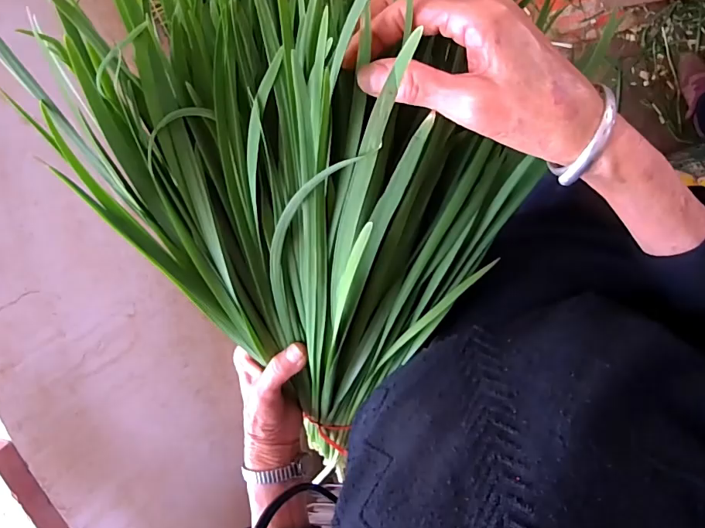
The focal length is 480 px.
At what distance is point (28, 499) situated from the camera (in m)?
0.557

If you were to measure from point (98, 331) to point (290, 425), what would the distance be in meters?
0.597

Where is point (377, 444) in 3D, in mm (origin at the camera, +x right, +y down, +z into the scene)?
(15, 110, 273)

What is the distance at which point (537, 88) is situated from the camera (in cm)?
18.5

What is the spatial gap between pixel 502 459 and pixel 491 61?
0.586 ft

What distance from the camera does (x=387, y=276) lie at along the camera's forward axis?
12.79 inches

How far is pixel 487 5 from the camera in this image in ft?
0.600

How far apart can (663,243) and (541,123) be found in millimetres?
124

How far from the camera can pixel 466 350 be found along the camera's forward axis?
0.963ft

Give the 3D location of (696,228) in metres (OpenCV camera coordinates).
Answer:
(0.194, -0.016, 0.217)

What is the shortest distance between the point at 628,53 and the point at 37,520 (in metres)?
1.624

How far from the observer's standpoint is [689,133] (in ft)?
3.311

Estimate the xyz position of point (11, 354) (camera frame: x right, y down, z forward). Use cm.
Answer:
(-56.2, 16.3, 62.5)

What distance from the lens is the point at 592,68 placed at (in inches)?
41.11

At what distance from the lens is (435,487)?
0.677ft

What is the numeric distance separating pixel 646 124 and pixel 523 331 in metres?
1.120

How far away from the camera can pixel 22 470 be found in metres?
0.578
